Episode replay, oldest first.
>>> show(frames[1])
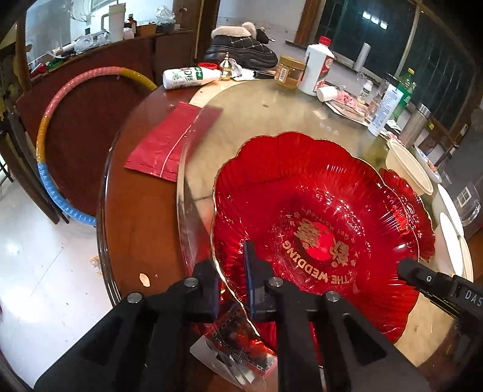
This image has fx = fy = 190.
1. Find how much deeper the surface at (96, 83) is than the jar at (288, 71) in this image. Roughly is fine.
Approximately 0.24 m.
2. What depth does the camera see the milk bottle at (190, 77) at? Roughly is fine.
Approximately 0.36 m.
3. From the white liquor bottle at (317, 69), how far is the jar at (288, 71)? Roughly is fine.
Approximately 0.08 m.
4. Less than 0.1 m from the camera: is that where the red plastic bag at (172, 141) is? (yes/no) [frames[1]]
No.
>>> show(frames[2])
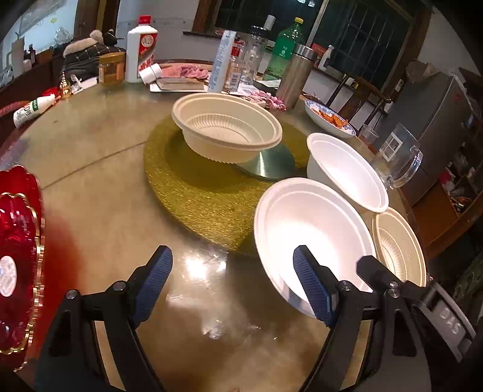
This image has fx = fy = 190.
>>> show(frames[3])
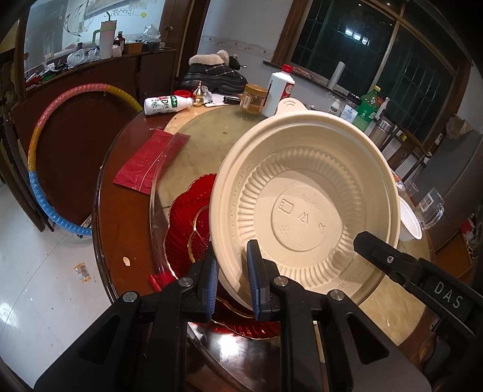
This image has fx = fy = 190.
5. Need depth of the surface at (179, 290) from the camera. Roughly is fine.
Approximately 0.07 m.
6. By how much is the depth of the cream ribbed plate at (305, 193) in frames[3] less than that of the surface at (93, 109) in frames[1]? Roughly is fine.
0.54 m.
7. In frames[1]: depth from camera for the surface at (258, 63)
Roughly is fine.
Approximately 0.51 m.
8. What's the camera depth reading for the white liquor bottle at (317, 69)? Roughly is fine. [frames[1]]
Approximately 0.37 m.
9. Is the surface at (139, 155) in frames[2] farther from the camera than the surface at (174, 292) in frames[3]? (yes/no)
Yes.
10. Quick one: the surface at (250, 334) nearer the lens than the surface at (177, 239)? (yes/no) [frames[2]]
Yes.
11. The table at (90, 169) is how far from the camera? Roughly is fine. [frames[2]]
Approximately 0.21 m.
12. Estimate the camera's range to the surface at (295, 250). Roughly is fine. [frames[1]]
Approximately 0.15 m.
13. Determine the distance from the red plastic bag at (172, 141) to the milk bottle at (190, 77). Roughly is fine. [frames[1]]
Approximately 0.24 m.
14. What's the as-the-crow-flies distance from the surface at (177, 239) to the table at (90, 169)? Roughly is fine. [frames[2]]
Approximately 0.17 m.
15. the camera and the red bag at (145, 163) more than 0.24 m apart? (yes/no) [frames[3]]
Yes.
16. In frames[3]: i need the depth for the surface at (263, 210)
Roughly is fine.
Approximately 0.15 m.
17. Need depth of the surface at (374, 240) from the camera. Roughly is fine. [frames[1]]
Approximately 0.15 m.
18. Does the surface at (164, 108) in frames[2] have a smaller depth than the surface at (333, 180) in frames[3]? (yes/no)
No.
